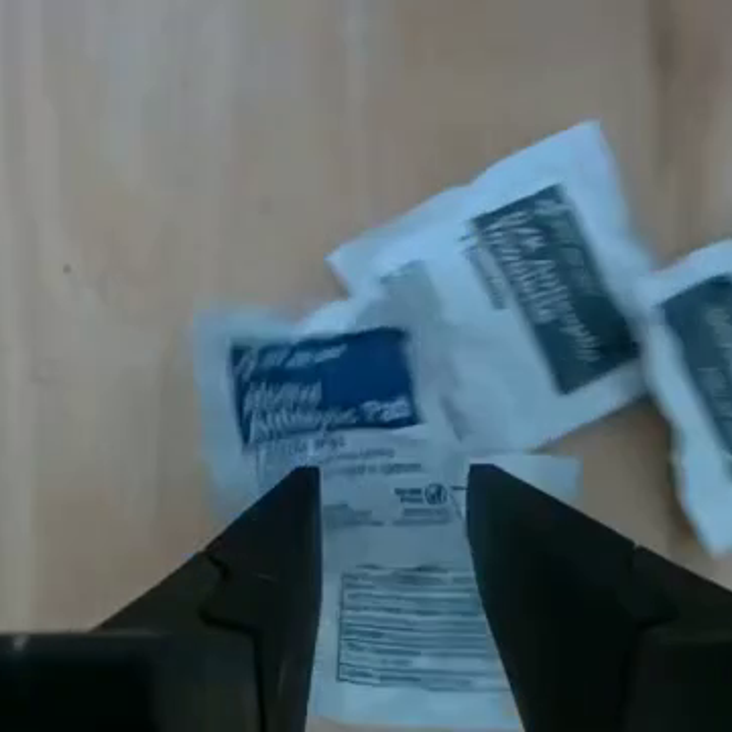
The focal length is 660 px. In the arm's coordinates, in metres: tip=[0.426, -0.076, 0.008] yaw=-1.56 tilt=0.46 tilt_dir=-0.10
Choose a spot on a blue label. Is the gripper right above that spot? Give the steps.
Blue label: at (316, 385)
Where the gripper would land: (384, 485)
Error right in the picture ≈ -0.013 m
Error up in the picture ≈ 0.018 m
Picture right, in the arm's axes = (cos(yaw), sin(yaw)) = (cos(-1.56), sin(-1.56)) = (0.011, -1.000)
Picture up, in the arm's axes = (-sin(yaw), cos(yaw)) = (1.000, 0.011)
Move = error right × picture right + error up × picture up = -0.013 × (0.011, -1.000) + 0.018 × (1.000, 0.011) = (0.018, 0.013) m
Target = tip + move = (0.426, -0.076) + (0.018, 0.013) = (0.444, -0.063) m
Length of the move = √(0.018² + 0.013²) = 0.022 m
Lined up (within 0.02 m)? 0.022 ≥ 0.02, so no
